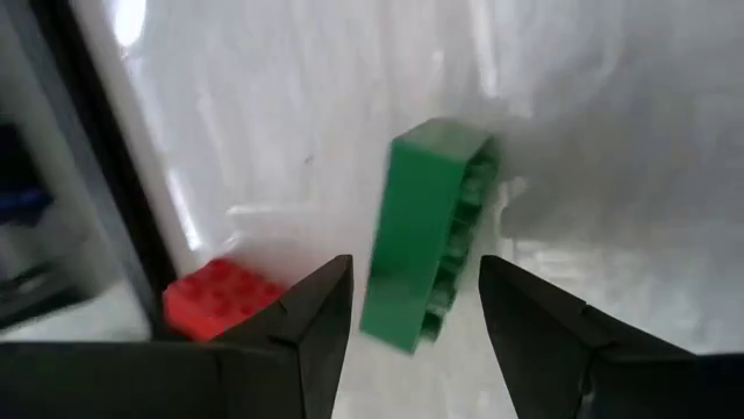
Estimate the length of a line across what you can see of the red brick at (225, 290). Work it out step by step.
Physical size ≈ 4.7 cm
Edge pixels: (169, 323), (258, 272)
Apparent size = sqrt((258 - 169)^2 + (323 - 272)^2) = 103 px
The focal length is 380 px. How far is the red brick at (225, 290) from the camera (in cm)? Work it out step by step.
Distance = focal length * physical size / apparent size = 380 * 4.7 / 103 = 17.3 cm
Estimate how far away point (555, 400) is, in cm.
6.9
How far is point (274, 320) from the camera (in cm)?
7.0
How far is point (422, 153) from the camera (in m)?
0.091
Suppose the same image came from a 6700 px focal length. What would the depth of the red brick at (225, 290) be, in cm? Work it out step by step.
Distance = focal length * physical size / apparent size = 6700 * 4.7 / 103 = 305.7 cm
